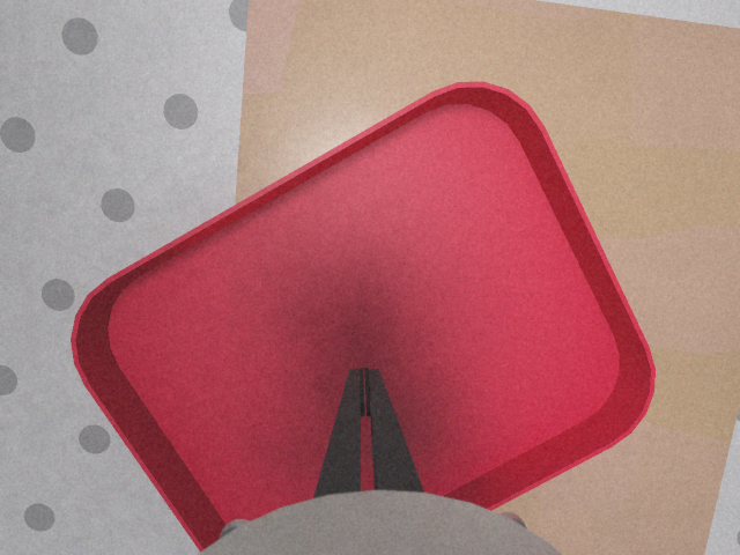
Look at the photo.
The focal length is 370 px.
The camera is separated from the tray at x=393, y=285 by 18.5 centimetres.
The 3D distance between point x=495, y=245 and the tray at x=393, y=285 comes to 5.4 centimetres.
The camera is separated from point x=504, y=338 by 18.9 centimetres.
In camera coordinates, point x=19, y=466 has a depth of 19.5 centimetres.
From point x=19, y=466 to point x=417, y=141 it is 26.3 centimetres.
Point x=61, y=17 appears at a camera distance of 17.0 centimetres.
